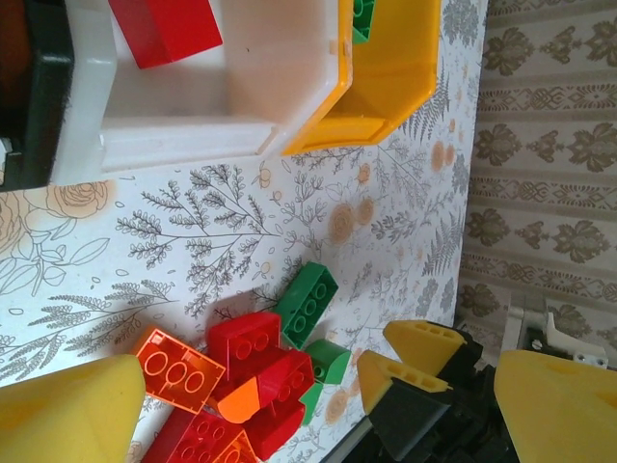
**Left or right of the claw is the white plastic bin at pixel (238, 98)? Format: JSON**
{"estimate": "left"}

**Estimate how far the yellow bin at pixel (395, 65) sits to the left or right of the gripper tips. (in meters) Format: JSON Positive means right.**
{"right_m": 0.060}

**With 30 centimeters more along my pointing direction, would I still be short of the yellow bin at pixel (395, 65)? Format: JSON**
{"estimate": false}

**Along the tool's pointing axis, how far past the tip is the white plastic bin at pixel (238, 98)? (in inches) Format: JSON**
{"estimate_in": 6.6}

